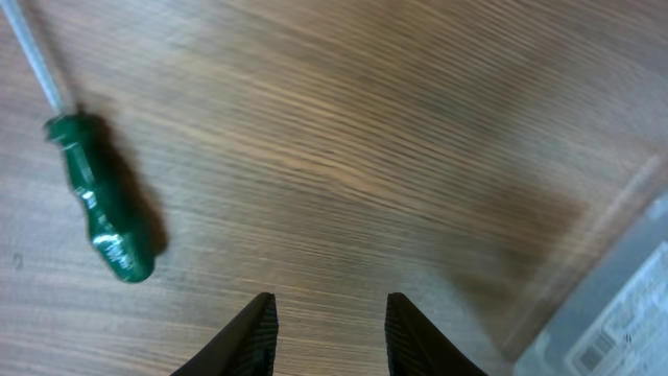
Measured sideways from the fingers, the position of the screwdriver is 87 millimetres left.
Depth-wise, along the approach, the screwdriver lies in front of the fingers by 44 millimetres.
